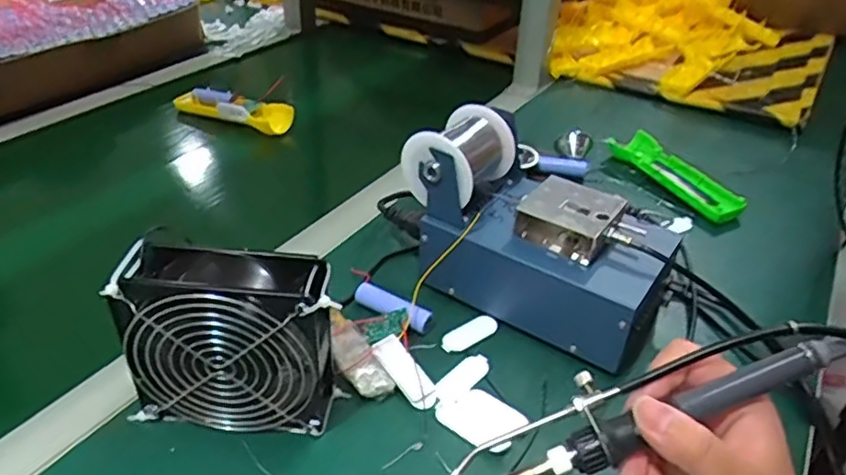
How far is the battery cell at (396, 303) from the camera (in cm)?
51.2
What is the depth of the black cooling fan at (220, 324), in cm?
39.9
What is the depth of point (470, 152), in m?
0.481
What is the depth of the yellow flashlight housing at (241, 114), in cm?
79.6
